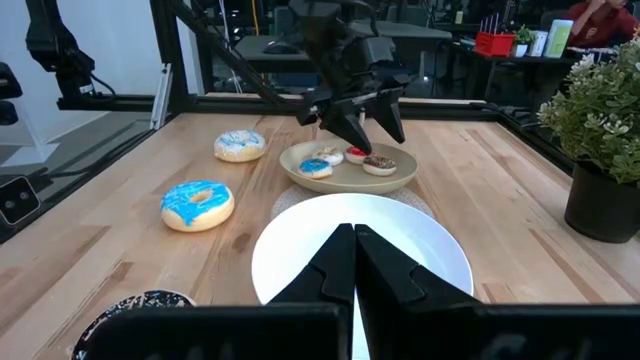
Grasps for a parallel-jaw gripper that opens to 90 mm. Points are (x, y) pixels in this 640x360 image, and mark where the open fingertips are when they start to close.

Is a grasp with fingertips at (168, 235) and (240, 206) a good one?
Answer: Yes

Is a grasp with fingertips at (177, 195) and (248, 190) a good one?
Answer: No

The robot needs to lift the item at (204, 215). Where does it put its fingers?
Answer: [[159, 220], [238, 204]]

